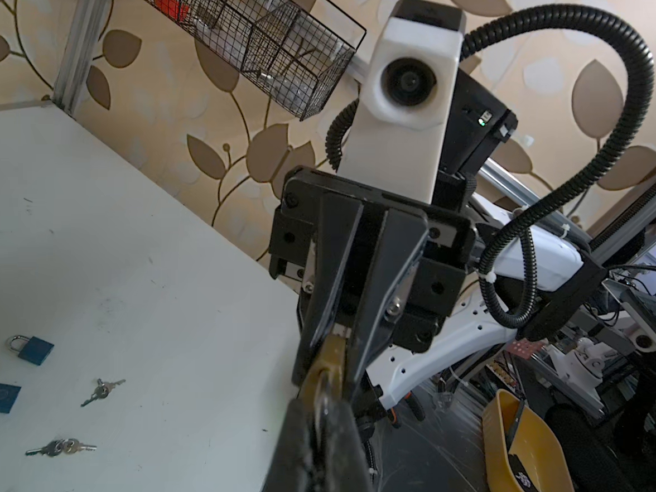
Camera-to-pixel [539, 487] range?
approx. 30.6 inches
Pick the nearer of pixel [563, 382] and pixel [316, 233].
pixel [316, 233]
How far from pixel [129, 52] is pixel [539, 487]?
approx. 45.6 inches
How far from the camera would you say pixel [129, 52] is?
approx. 29.1 inches
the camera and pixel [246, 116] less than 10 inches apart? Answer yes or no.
no
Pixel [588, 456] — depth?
approx. 45.6 inches
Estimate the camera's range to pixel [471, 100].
approx. 8.6 inches
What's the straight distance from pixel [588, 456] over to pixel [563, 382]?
approx. 7.6 inches
